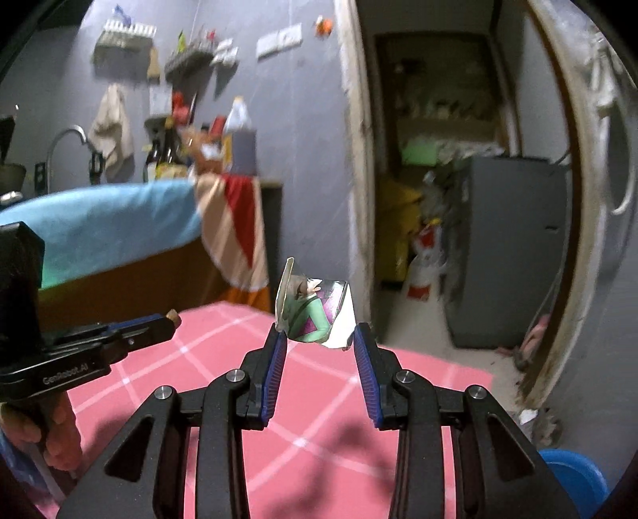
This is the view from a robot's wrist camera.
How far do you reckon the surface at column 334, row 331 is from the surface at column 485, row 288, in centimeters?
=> I get 98.3 centimeters.
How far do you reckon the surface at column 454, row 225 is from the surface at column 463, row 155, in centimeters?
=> I get 68.9 centimeters.
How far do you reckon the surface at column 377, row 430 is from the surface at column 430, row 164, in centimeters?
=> I get 166.5 centimeters.
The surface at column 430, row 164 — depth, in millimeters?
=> 1432 millimeters from the camera.
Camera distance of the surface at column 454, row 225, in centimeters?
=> Somewhere near 113.5 centimeters.
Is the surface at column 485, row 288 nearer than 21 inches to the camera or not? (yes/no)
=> no
